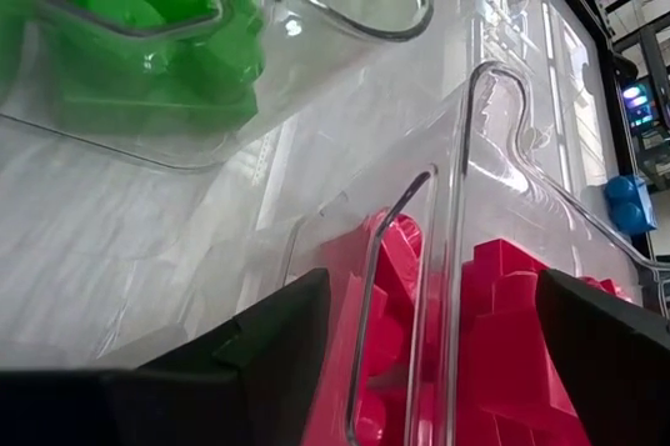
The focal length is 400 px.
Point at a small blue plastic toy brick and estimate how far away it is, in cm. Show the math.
Position in the image: (634, 220)
Edge pixels: (623, 176), (636, 233)
Span in the image = sqrt((636 - 623)^2 + (233 - 176)^2) = 58 px
Real span: about 6.9 cm
Depth = focal length * real span / span in the image = 400 * 6.9 / 58 = 47.6 cm
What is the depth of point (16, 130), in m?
0.128
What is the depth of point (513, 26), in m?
0.447
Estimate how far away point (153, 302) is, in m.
0.141
